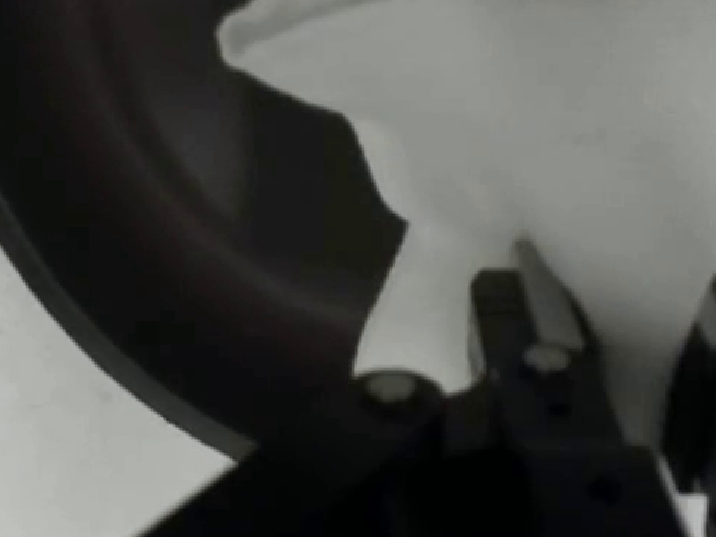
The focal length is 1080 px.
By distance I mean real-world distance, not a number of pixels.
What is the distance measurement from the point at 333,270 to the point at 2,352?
10.0 centimetres

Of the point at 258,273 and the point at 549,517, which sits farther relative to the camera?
the point at 258,273

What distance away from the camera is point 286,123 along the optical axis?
316 millimetres

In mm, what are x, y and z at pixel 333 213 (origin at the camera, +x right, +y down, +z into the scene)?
(-7, -17, 326)

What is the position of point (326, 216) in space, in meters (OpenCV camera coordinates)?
(-0.009, -0.016, 0.326)

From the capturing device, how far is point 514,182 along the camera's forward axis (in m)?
0.158

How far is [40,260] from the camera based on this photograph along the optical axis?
26.2 cm

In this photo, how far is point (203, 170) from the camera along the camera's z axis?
1.032 ft

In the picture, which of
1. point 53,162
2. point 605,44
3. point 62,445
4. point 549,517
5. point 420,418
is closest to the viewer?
point 549,517

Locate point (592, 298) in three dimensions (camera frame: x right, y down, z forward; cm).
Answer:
(3.3, 0.4, 15.3)

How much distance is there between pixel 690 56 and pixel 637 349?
1.63 inches

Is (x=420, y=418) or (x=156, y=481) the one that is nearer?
(x=420, y=418)

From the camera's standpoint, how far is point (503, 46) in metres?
0.152

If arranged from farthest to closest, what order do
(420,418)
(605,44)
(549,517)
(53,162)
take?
(53,162) → (605,44) → (420,418) → (549,517)

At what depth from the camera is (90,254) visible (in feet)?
0.928

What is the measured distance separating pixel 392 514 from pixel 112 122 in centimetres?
20.7

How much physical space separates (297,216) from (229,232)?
0.068 ft

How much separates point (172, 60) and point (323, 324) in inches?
3.55

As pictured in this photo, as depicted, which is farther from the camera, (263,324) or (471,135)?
(263,324)

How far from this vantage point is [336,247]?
12.97 inches

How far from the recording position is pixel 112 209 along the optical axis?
298 mm

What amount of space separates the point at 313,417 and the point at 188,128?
0.670 ft

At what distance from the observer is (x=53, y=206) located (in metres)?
0.277
